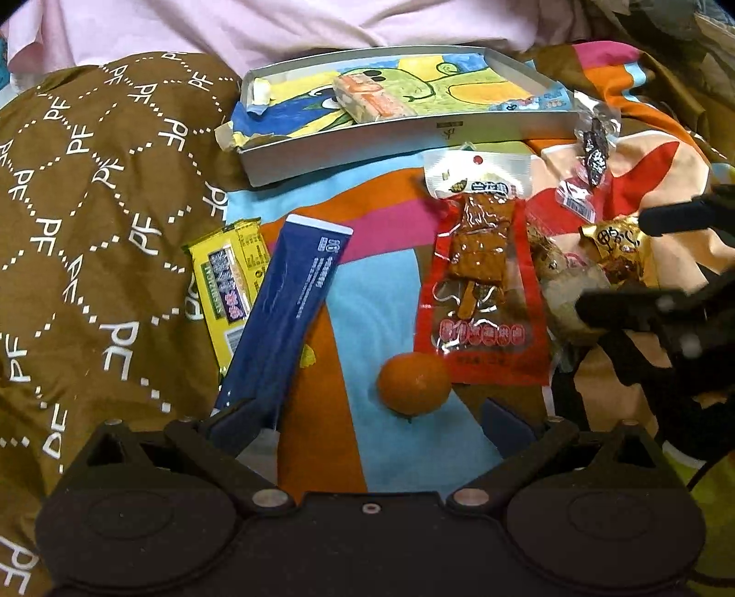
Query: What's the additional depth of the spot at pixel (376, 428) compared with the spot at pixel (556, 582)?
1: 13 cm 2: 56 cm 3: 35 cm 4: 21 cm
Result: 1
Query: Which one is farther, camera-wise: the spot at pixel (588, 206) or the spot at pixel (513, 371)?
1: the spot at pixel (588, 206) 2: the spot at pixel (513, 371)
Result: 1
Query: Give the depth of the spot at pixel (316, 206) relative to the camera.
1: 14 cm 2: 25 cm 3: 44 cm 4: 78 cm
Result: 2
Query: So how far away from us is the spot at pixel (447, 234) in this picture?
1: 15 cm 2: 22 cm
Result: 2
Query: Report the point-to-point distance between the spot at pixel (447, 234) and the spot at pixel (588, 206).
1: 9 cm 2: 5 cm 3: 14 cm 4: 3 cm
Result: 3
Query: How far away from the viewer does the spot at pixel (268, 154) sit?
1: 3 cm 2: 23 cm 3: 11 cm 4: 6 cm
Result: 2
